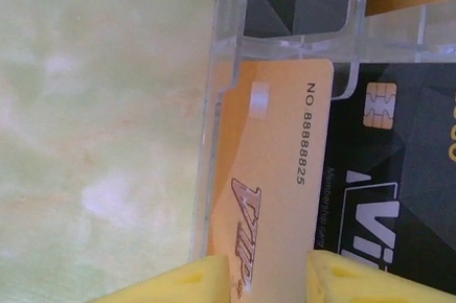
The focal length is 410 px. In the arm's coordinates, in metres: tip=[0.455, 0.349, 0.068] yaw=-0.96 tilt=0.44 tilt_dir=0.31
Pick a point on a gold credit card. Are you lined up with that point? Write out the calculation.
Gold credit card: pixel (272, 175)
Going straight down, the gripper lands at: (257, 245)
Gap right in the image ~ 0.005 m
Gap up in the image ~ 0.019 m
Image right, in the arm's axes = (cos(yaw), sin(yaw)) = (cos(-0.96), sin(-0.96)) = (0.574, -0.819)
Image up, in the arm's axes = (-sin(yaw), cos(yaw)) = (0.819, 0.574)
Move = gap right * image right + gap up * image up = 0.005 * (0.574, -0.819) + 0.019 * (0.819, 0.574) = (0.018, 0.007) m
Target = tip + move = (0.455, 0.349) + (0.018, 0.007) = (0.473, 0.356) m
Length of the move = sqrt(0.018**2 + 0.007**2) = 0.019 m
Lined up (within 0.02 m)? 0.019 < 0.02, so yes
